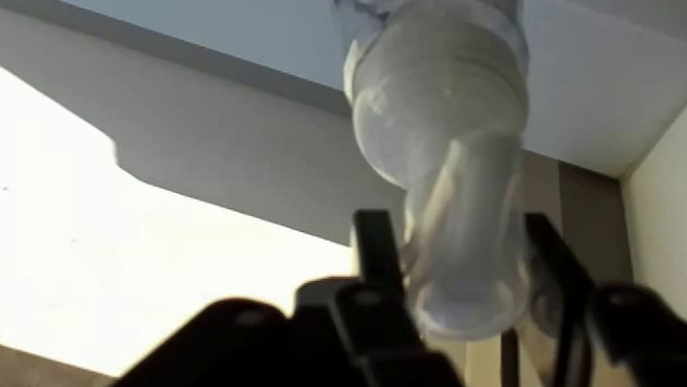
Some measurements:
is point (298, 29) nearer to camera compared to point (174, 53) yes
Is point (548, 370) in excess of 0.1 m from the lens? yes
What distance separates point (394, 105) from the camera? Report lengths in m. 0.188 m or so.
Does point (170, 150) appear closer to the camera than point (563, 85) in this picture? no
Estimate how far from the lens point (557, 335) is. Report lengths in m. About 0.143 m.
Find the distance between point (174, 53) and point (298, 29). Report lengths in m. 0.230 m
